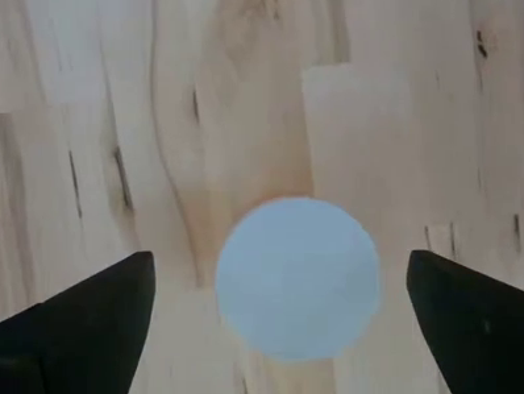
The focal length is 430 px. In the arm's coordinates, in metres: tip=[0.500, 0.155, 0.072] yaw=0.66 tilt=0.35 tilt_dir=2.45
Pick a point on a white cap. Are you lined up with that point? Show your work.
White cap: at (296, 278)
Where the gripper would land: (286, 268)
Offset right in the image ≈ 0.003 m
Offset up in the image ≈ -0.003 m
Image right, in the arm's axes = (cos(yaw), sin(yaw)) = (cos(0.66), sin(0.66)) = (0.790, 0.613)
Image up, in the arm's axes = (-sin(yaw), cos(yaw)) = (-0.613, 0.790)
Move = offset right × image right + offset up × image up = 0.003 × (0.790, 0.613) + (-0.003) × (-0.613, 0.790) = (0.004, -0.001) m
New position = tip + move = (0.500, 0.155) + (0.004, -0.001) = (0.504, 0.154) m
Length of the move = √(0.004² + (-0.001)²) = 0.004 m
Lined up (within 0.02 m)? 0.004 < 0.02, so yes
